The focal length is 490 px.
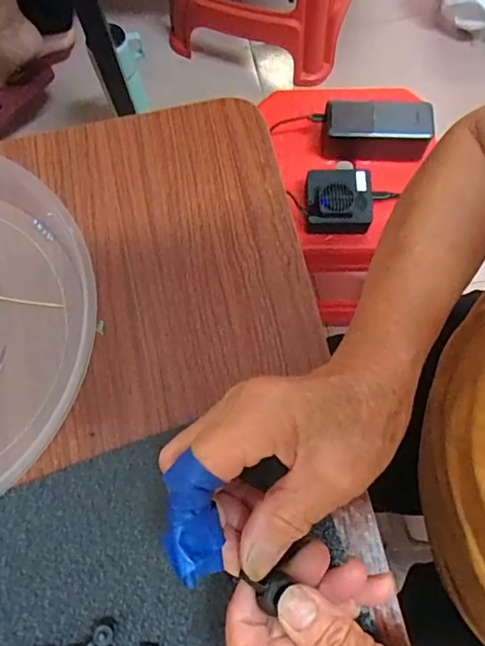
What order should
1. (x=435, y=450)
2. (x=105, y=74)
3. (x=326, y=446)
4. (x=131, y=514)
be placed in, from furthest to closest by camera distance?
(x=105, y=74) → (x=435, y=450) → (x=131, y=514) → (x=326, y=446)

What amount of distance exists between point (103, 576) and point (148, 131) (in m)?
0.280

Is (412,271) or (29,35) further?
(29,35)

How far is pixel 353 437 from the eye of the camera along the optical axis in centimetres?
20.0

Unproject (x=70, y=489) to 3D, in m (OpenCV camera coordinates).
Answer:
(-0.095, 0.092, 0.271)

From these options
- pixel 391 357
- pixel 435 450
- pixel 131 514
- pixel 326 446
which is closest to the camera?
pixel 326 446

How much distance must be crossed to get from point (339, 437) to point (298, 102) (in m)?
0.573

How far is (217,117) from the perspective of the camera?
344 mm

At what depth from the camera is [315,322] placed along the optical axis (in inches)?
11.83

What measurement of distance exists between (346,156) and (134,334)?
45.0 cm

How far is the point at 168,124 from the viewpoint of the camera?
1.122ft

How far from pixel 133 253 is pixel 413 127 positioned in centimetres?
42.8

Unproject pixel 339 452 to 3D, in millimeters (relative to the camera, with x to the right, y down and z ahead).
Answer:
(39, 52, 196)

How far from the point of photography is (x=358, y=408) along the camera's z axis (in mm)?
206

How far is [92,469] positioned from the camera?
0.274 metres

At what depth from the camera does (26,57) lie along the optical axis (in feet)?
2.791

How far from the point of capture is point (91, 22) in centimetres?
64.3

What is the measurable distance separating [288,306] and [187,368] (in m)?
0.073

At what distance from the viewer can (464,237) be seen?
0.279m

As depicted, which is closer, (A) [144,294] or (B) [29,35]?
(A) [144,294]

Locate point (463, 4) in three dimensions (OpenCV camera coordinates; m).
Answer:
(0.423, -0.609, 0.935)

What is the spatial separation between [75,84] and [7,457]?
93.1 cm
